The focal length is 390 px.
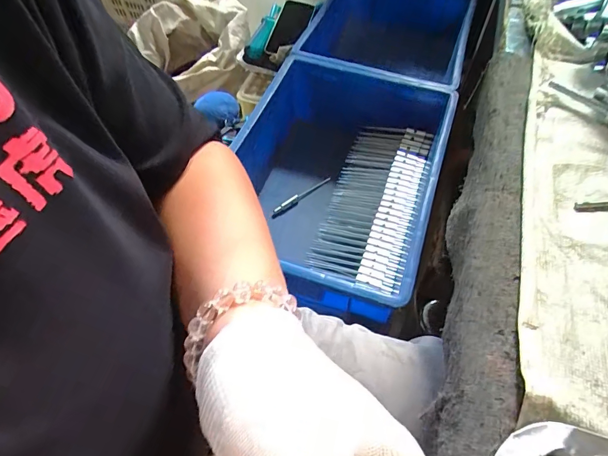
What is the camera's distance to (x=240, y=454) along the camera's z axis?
0.133 metres

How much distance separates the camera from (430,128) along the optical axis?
2.213 feet

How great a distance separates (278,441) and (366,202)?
50.9cm

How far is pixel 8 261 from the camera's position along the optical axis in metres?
0.150

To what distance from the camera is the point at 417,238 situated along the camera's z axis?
47.2 cm

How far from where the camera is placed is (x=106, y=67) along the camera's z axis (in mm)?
213

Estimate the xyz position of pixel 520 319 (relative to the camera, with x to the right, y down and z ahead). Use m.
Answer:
(0.134, 0.056, 0.236)

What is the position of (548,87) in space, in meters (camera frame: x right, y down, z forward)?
(0.237, -0.136, 0.369)

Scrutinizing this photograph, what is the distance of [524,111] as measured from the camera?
1.157 feet

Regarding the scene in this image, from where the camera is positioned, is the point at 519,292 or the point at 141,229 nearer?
the point at 141,229

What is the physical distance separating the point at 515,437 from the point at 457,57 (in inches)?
45.79

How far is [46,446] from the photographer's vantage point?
156mm

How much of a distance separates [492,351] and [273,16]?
81.9 centimetres

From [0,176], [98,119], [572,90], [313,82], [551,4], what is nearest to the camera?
[0,176]

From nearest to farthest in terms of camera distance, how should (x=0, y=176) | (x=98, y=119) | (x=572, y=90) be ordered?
(x=0, y=176)
(x=98, y=119)
(x=572, y=90)

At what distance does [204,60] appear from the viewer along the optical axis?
0.976 m

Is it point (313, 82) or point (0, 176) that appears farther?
point (313, 82)

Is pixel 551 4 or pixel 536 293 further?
pixel 551 4

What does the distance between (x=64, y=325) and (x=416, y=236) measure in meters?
0.391

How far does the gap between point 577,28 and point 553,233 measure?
1.023 ft

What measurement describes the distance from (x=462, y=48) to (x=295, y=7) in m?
0.568

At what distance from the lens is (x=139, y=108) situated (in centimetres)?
24.7

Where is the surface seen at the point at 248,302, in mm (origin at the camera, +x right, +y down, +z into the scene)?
(-25, 34, 182)
